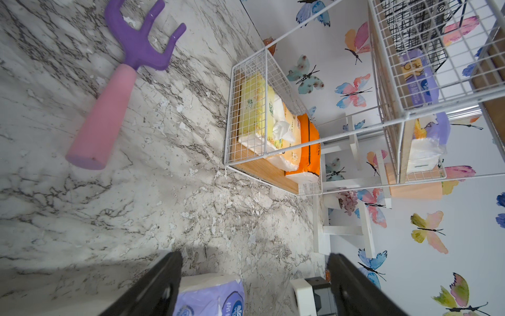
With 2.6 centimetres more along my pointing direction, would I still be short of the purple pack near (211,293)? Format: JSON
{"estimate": true}
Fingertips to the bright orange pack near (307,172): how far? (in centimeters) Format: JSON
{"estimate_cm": 36.0}
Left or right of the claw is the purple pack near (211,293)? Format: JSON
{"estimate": "left"}
